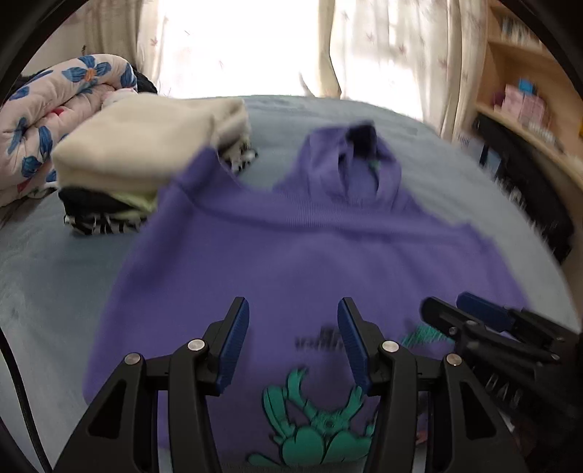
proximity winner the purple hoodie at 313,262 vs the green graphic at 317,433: The green graphic
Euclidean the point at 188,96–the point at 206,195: 1054 mm
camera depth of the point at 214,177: 199 mm
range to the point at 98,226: 232 mm
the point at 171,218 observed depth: 170 mm
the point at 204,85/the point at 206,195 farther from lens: The point at 204,85
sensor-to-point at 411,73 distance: 740 mm
